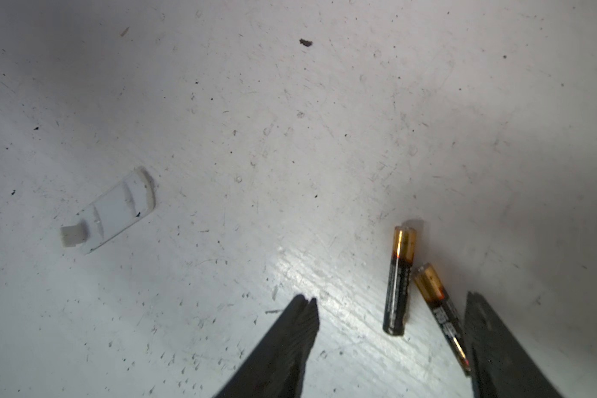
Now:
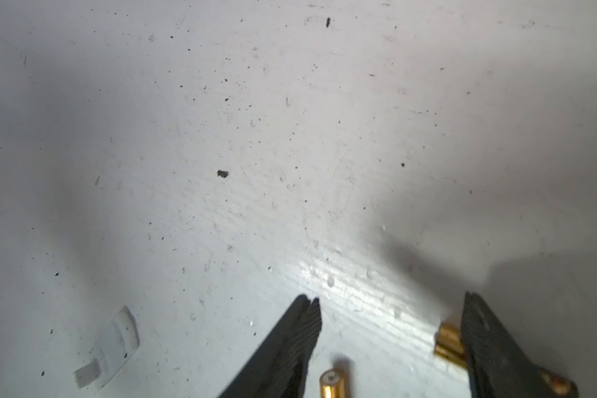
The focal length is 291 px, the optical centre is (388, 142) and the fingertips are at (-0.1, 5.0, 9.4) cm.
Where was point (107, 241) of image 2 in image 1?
[128, 96]
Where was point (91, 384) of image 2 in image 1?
[77, 247]
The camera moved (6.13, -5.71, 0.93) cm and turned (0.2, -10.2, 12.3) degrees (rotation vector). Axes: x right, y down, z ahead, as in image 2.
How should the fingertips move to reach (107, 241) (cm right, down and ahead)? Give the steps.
Match in image 1: (128, 96)
Lens distortion: small
With the camera's turn undone = (128, 96) rotated by (-0.2, 10.2, -12.3) degrees = (206, 147)
Parallax in x = 206 − 107 = 99 px
Pixels from centre = 206 − 388 = -182 px
Depth = (focal length × move right − pixels from centre × move ahead) ÷ parallax = (291 × 6.13 − (-182) × 0.93) ÷ 99 = (1783.83 − (-169.26)) ÷ 99 = 1953.09 ÷ 99 = 19.7 cm
Right of the camera ≈ -19.2 cm
Down from the camera ≈ 6.3 cm
Offset = (right, down, depth) − fingertips = (-19.2, 6.3, 19.7) − (-0.1, 5.0, 9.4) = (-19.1, 1.3, 10.3) cm
If I closed now, would that point be between the fingertips? no
